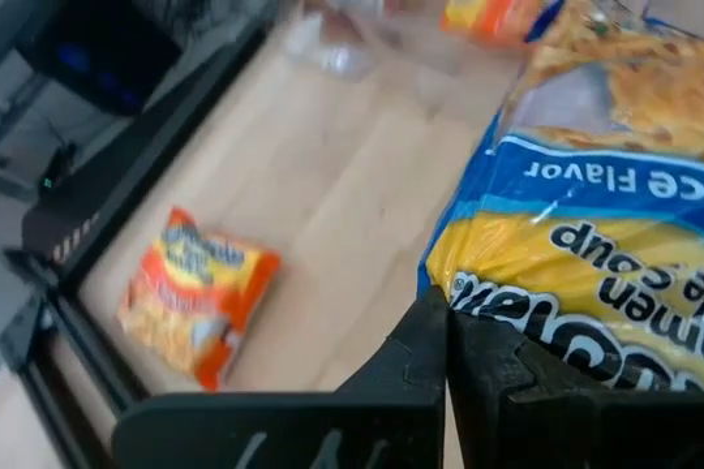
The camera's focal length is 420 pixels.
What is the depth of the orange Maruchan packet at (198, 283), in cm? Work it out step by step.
True span ≈ 10.1 cm
Edges: (162, 356), (223, 235)
Span in pixels = √((223 - 162)² + (356 - 235)²) = 136 px
Distance = focal length × true span / span in pixels = 420 × 10.1 / 136 = 31.2 cm
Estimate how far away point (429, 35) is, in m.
0.386
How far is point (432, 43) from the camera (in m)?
0.381
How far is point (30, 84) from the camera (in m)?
2.151
